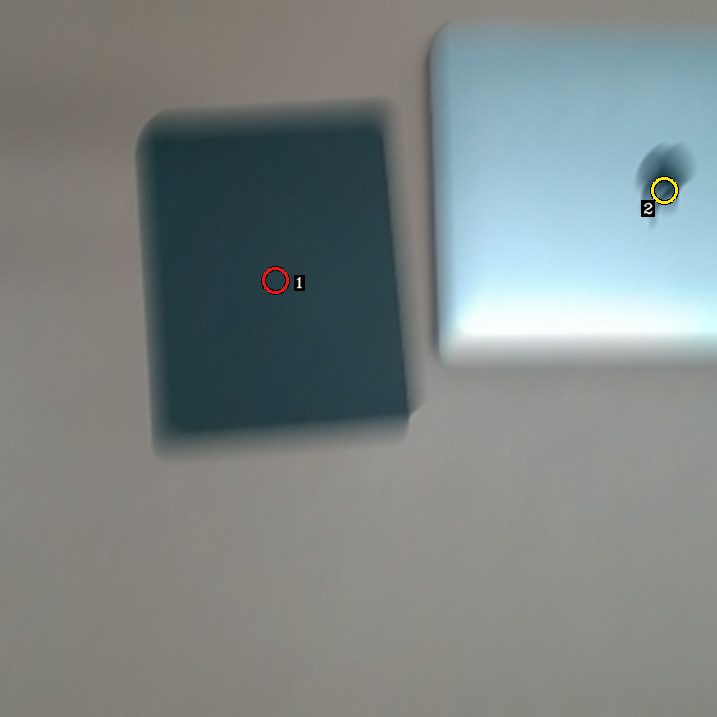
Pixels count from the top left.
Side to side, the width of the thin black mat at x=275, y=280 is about 16.1cm.
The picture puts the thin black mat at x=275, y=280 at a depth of 59.0cm.
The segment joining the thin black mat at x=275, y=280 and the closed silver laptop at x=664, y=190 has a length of 26.6cm.
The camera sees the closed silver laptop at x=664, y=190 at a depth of 60.4cm.
